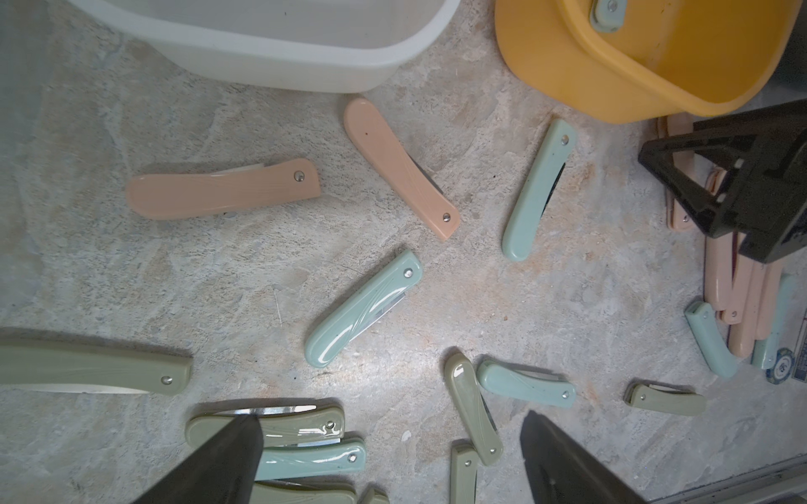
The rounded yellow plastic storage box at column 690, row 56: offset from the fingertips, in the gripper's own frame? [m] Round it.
right by 0.21 m, up by 0.12 m and forward by 0.17 m

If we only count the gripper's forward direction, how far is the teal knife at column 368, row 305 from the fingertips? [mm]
93 mm

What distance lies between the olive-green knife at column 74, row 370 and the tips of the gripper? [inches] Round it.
7 in

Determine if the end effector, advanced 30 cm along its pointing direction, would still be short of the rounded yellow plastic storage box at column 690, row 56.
no

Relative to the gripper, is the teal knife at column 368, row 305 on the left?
yes

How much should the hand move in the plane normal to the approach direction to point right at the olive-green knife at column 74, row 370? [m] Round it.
left by 0.17 m and down by 0.03 m

